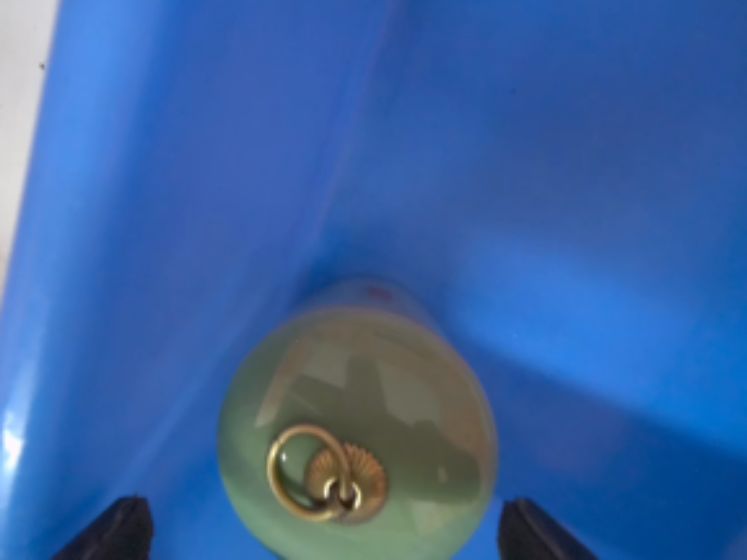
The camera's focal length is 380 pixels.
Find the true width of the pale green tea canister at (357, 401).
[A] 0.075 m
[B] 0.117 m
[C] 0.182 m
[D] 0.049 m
A

